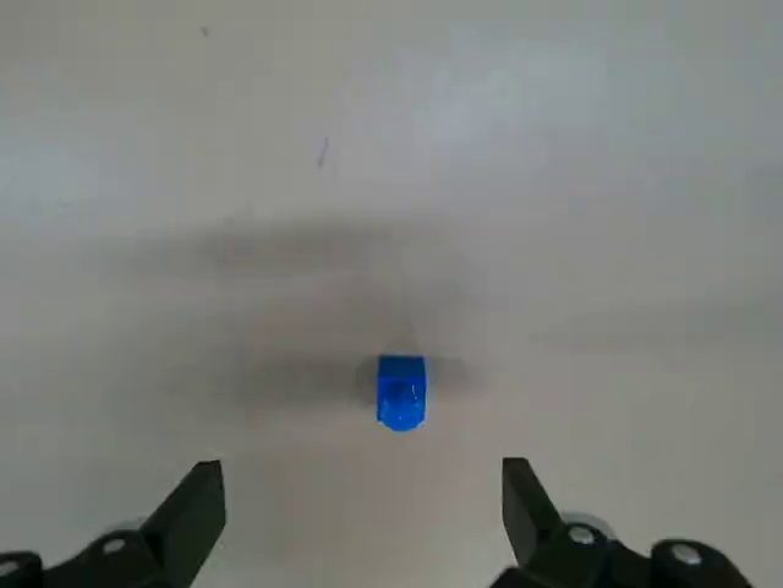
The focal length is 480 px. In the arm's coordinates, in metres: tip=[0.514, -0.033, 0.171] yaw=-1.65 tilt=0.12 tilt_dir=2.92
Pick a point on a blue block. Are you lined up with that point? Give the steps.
Blue block: at (400, 373)
Where the gripper would land: (385, 320)
Gap right in the picture: about 0.010 m
Gap up in the picture: about -0.027 m
Picture right, in the arm's axes = (cos(yaw), sin(yaw)) = (cos(-1.65), sin(-1.65)) = (-0.079, -0.997)
Picture up, in the arm's axes = (-sin(yaw), cos(yaw)) = (0.997, -0.079)
Move = gap right * picture right + gap up * picture up = 0.010 * (-0.079, -0.997) + (-0.027) * (0.997, -0.079) = (-0.028, -0.008) m
Target = tip + move = (0.514, -0.033) + (-0.028, -0.008) = (0.486, -0.041) m
Length of the move = sqrt((-0.028)^2 + (-0.008)^2) = 0.029 m
Lined up (within 0.02 m)? 0.029 >= 0.02, so no
